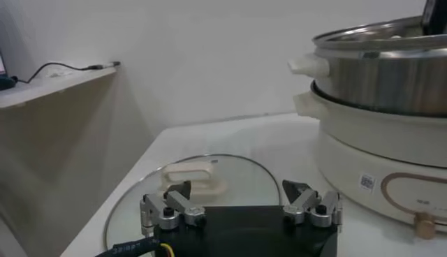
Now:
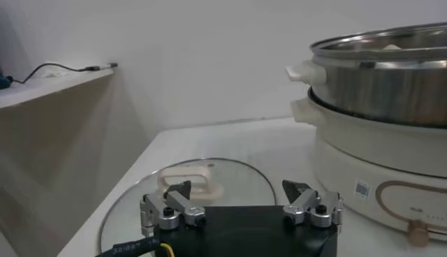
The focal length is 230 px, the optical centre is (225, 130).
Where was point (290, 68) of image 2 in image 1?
[292, 61]
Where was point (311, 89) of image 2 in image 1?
[314, 82]
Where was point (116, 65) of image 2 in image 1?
[118, 63]
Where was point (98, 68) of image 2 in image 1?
[101, 67]
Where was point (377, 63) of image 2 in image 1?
[381, 53]
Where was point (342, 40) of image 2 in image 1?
[346, 32]
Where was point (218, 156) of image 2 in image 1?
[222, 152]
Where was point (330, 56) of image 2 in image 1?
[333, 48]
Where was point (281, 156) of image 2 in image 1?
[285, 151]
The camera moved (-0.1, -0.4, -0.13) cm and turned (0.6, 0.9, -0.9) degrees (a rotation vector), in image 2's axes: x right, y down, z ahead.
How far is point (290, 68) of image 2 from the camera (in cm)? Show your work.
Same point in image 1: (292, 61)
Lens distortion: small
Corrected for the turn = (292, 61) rotated by (-0.6, -0.9, 0.9) degrees = (289, 65)
Disparity in y = 65 - 68 = -3 px, too small to triangulate
Estimated depth ≈ 34.9 cm
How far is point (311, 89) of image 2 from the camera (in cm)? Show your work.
Same point in image 1: (314, 82)
Lens distortion: small
Corrected for the turn = (314, 82) rotated by (-0.6, -0.9, 0.9) degrees = (310, 86)
Disparity in y = 86 - 89 = -3 px, too small to triangulate
Estimated depth ≈ 37.2 cm
